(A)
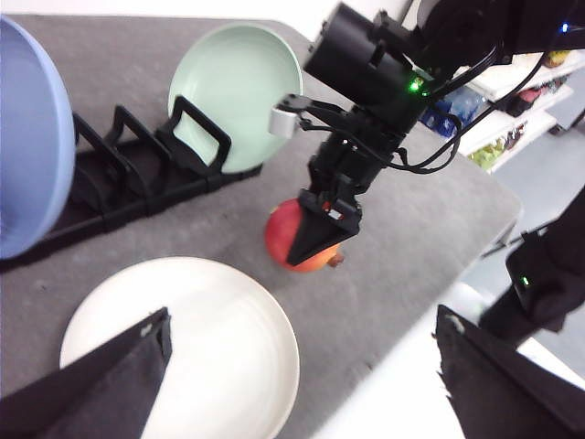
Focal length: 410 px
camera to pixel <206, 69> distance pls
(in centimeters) Roughly 59.7 cm.
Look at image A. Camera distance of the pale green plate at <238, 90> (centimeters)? That's 59.1 cm.
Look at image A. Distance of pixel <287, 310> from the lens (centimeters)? Approximately 47.4 cm.
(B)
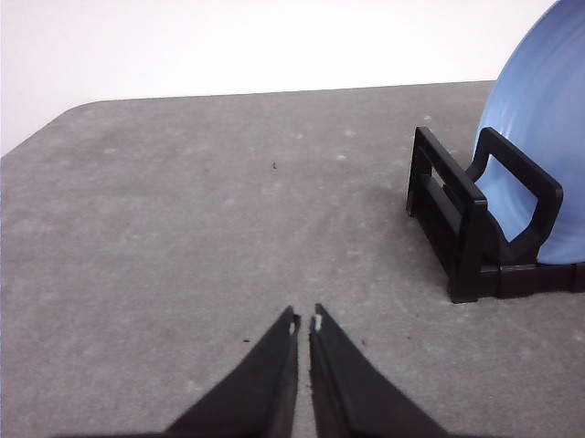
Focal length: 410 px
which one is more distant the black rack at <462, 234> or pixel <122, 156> Probably pixel <122, 156>.
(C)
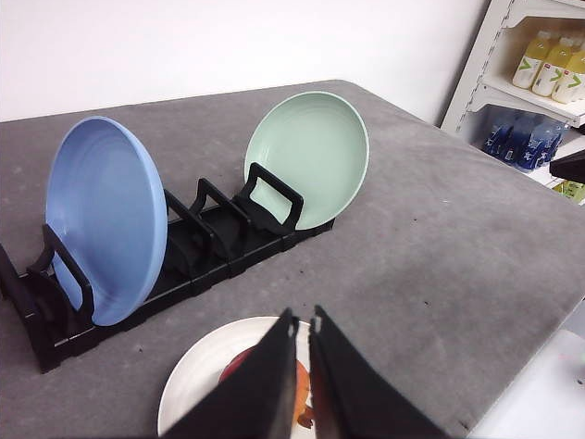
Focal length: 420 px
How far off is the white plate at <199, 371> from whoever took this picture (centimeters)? 40.6 cm or so.
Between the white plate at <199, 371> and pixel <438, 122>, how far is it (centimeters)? Estimated: 159.9 cm.
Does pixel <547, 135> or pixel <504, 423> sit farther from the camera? I'd go with pixel <547, 135>.
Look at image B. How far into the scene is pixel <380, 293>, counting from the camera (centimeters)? Around 29.2 cm.
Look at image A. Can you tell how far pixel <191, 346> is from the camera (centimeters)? Around 39.9 cm.
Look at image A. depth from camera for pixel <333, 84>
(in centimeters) Estimated at 35.0 cm.
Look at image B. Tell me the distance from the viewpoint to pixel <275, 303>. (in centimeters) Looks like 28.8 cm.
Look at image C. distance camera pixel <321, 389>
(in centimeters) Close to 9.0 cm.
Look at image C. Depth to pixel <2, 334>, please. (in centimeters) Close to 41.8 cm.
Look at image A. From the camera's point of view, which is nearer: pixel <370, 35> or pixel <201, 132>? That's pixel <370, 35>.
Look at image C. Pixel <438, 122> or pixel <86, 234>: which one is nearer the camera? Should be pixel <86, 234>.
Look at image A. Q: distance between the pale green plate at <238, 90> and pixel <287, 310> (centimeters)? I get 31.8 cm.
